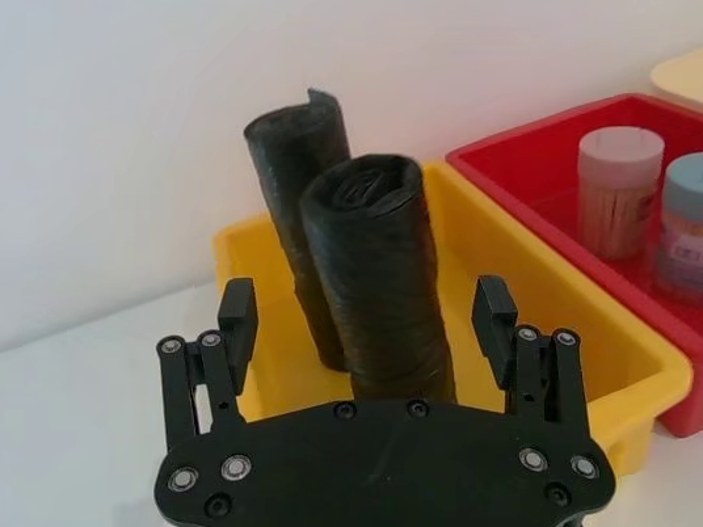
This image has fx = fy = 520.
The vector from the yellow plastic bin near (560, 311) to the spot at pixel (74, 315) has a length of 38.9cm.
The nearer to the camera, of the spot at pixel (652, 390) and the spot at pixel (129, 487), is the spot at pixel (652, 390).
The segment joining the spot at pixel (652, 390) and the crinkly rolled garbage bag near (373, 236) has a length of 12.7cm.
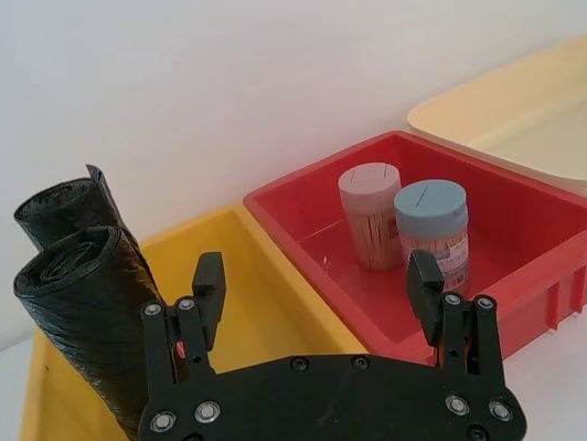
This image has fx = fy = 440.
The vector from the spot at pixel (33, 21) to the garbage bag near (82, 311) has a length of 28.7cm.
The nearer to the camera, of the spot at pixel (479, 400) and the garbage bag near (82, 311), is the spot at pixel (479, 400).
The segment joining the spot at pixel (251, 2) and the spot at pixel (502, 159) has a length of 26.7cm.
